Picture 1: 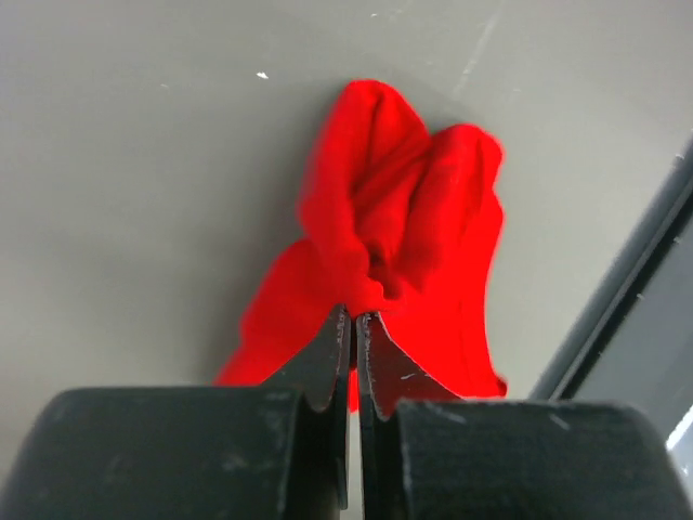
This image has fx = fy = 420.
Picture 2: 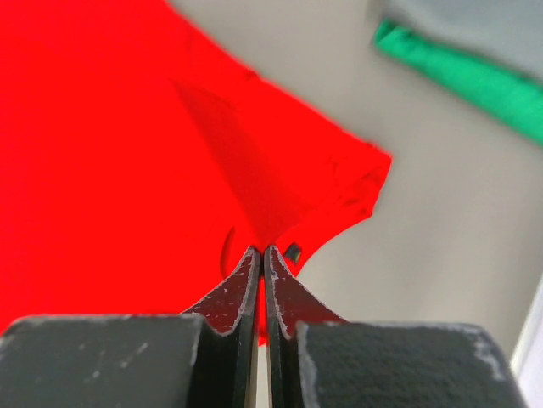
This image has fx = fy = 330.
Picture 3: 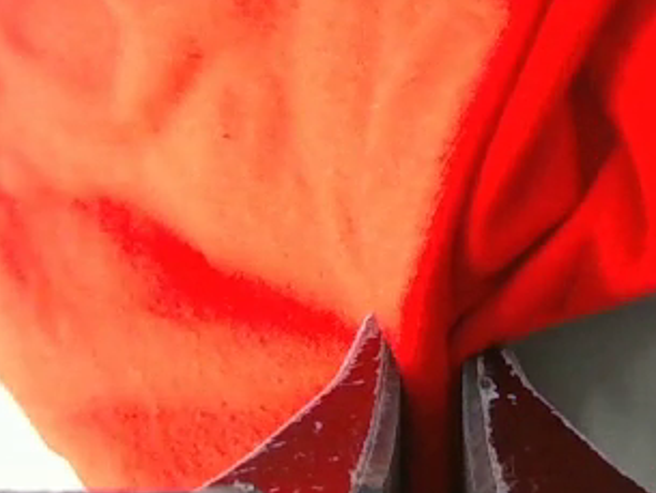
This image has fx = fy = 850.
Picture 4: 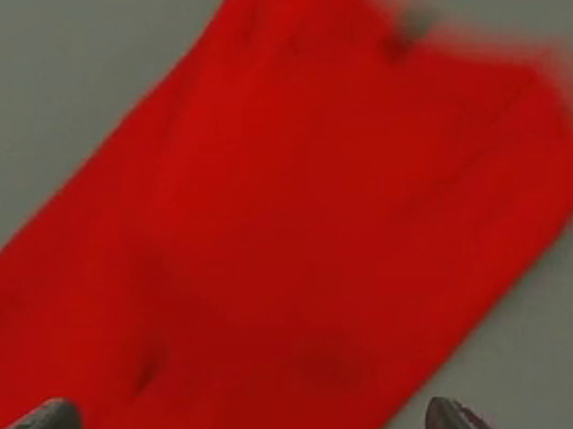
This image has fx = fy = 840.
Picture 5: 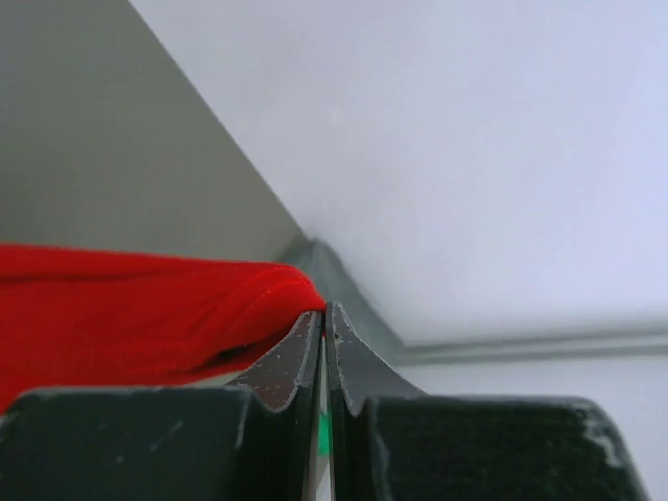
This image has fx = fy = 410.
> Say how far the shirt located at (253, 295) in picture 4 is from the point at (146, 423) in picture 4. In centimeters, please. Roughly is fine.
8 centimetres
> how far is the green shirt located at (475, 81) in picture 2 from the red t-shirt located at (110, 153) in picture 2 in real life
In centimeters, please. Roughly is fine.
34 centimetres
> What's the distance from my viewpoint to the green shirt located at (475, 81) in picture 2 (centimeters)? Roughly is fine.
30 centimetres
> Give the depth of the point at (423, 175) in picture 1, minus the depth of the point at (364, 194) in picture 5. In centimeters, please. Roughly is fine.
-30 centimetres
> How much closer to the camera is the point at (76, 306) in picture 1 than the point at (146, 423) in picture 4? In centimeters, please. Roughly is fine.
11 centimetres
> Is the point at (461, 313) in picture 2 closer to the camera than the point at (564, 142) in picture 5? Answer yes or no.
yes
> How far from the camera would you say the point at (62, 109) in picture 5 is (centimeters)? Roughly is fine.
42 centimetres
